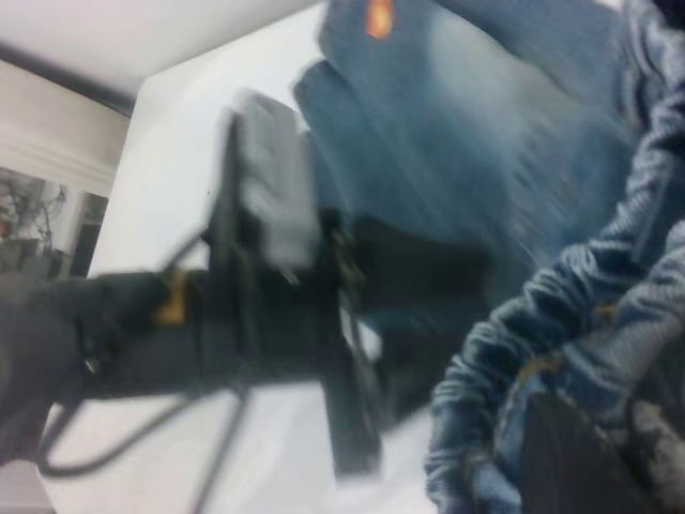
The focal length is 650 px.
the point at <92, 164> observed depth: 105.1 cm.
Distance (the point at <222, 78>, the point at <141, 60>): 23.6 cm.
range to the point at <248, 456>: 51.4 cm.
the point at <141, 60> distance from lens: 91.6 cm.
